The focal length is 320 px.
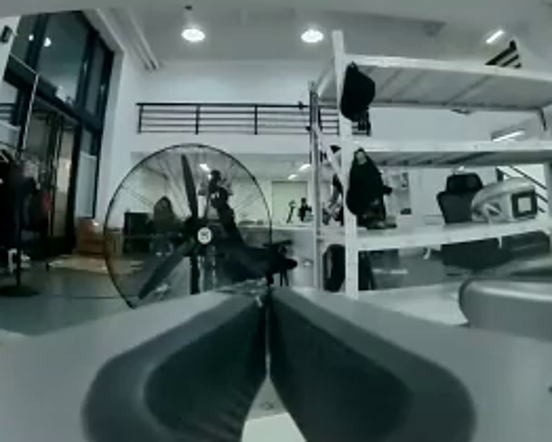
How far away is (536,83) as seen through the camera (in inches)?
59.47

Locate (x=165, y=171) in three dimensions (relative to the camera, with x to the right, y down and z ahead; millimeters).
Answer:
(-452, -190, 1247)

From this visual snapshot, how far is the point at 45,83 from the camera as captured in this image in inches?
148.93

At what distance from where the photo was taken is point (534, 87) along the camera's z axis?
1.586m

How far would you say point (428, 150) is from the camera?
137.0 cm

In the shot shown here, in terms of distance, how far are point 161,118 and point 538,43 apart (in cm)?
733.1

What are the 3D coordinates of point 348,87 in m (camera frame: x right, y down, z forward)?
(0.325, -0.573, 1.283)

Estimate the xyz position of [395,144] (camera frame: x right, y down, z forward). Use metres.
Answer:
(0.535, -0.326, 1.345)

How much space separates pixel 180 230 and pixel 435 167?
1.675 metres

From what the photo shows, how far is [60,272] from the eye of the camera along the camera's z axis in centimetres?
367.7

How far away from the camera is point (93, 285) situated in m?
3.324

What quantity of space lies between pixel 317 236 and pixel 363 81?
0.954 m

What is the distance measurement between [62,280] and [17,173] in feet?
4.257

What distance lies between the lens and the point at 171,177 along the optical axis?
49.97 inches

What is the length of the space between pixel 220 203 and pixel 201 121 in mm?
6435

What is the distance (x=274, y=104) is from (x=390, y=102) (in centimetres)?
571.1

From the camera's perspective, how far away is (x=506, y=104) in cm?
198.5

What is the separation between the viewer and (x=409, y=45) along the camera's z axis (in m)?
5.963
